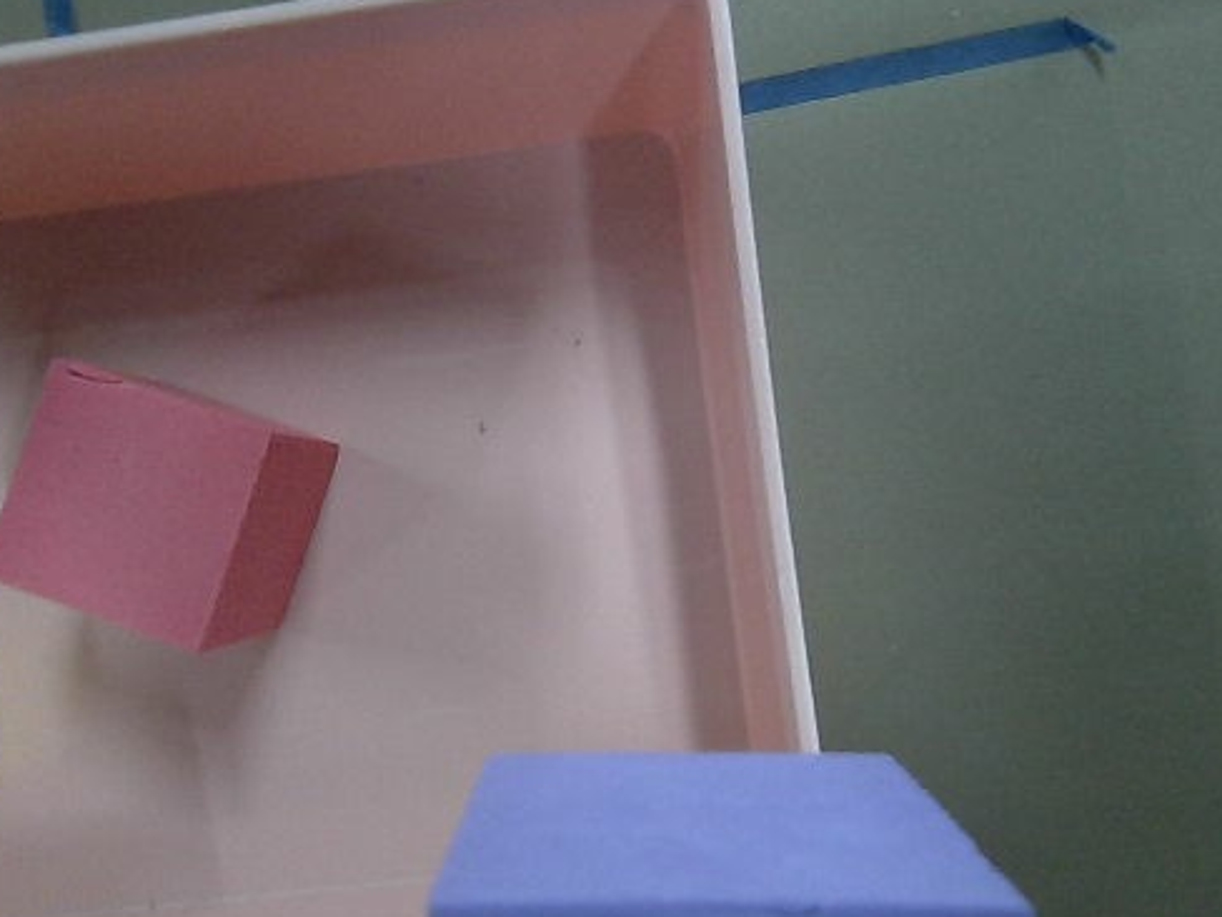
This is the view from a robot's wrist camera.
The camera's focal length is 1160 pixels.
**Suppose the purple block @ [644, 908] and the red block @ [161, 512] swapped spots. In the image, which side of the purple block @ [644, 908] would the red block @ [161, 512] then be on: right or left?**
right

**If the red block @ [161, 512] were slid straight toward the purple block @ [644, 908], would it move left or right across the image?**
right

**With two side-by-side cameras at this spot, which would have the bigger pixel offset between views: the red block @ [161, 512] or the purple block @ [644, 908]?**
the purple block

